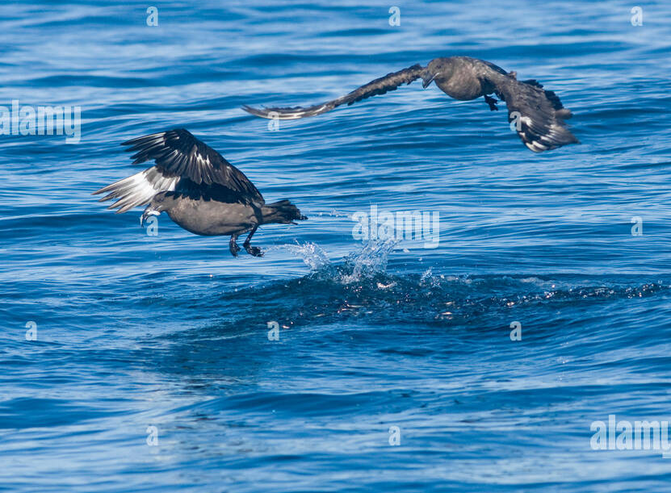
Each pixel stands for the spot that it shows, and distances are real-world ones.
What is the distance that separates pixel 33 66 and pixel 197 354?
41.4 ft

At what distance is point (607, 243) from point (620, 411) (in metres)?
5.04

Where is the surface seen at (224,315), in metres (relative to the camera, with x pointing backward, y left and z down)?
(-13.74, 1.13, 0.70)

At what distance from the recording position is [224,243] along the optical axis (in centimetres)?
1697

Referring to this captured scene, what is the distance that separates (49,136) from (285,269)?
7.32m

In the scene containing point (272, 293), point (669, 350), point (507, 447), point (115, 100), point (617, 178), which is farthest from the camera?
point (115, 100)

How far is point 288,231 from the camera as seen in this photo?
671 inches

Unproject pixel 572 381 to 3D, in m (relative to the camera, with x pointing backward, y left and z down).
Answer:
(-11.30, -2.02, 1.15)

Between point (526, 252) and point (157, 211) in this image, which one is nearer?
point (157, 211)

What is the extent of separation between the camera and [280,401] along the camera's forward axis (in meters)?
11.3

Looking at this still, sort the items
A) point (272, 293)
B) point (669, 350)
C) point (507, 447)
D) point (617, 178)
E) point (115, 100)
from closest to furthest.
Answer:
point (507, 447) < point (669, 350) < point (272, 293) < point (617, 178) < point (115, 100)

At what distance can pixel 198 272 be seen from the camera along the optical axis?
1541cm

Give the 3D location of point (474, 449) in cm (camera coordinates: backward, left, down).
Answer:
(-998, -104, 152)

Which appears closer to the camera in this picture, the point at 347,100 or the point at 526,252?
the point at 347,100

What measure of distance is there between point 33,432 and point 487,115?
12153mm

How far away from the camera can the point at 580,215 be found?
16481mm

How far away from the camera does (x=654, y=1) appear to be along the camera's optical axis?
2654 centimetres

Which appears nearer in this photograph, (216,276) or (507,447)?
(507,447)

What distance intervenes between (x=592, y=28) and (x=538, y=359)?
14787mm

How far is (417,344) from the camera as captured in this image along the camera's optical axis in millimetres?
12459

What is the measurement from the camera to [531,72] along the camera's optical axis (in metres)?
22.5

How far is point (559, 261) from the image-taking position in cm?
1466

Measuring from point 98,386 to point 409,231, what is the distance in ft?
17.2
